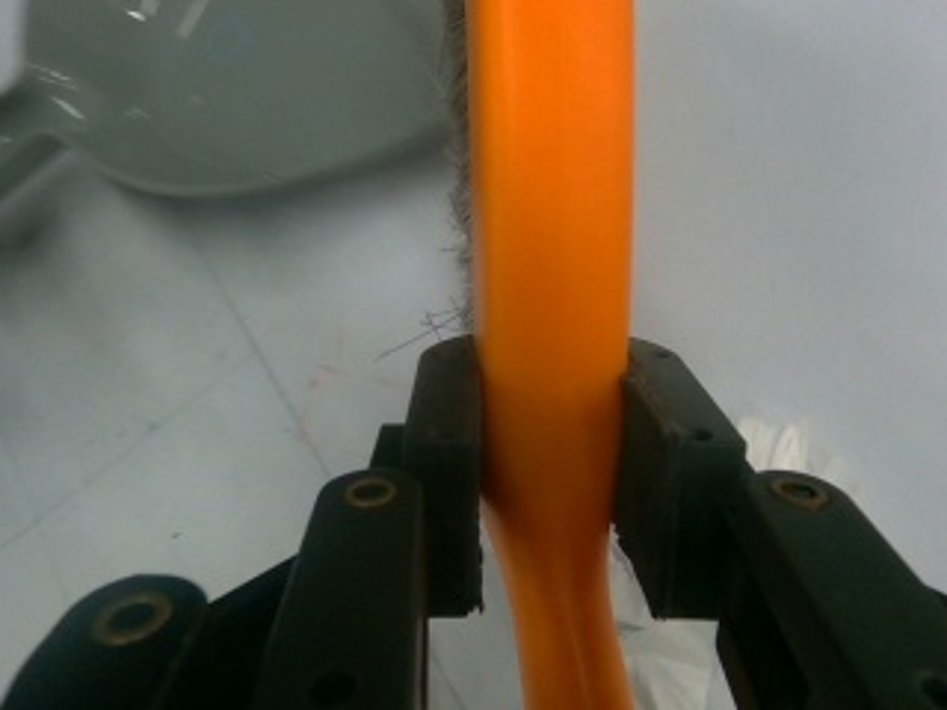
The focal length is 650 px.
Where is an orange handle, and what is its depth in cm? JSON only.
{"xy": [546, 45], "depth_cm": 8.3}
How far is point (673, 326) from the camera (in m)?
0.17
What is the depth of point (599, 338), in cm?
9.0
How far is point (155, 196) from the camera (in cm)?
22.7
